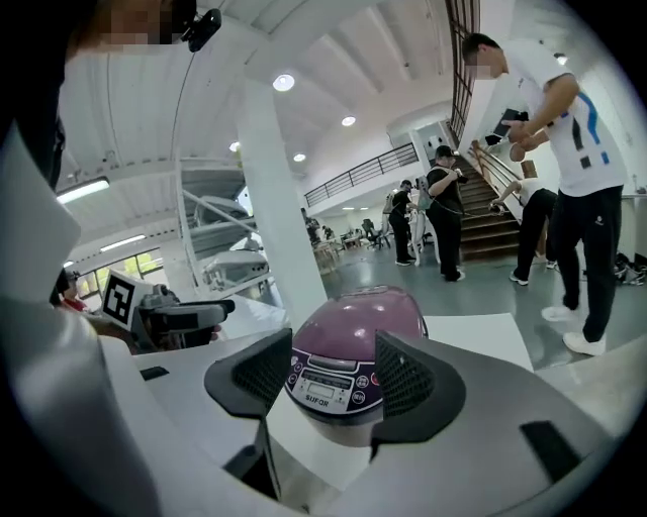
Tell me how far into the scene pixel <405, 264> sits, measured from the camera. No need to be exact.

The z-distance from the camera to pixel <405, 264> is 2.8 m.

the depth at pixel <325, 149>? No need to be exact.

Relative to the camera, pixel <325, 149> sits at a depth of 6.4 m.

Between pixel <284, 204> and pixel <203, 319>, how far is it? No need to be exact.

The direct distance between pixel <203, 319> and pixel <284, 204> works out to 0.9 m.

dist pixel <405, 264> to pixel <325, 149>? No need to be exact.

Straight-line distance, pixel <405, 264> to pixel <325, 149>: 6.6 m.

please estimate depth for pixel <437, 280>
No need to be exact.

Pixel <437, 280> has a depth from the camera of 1.8 m.

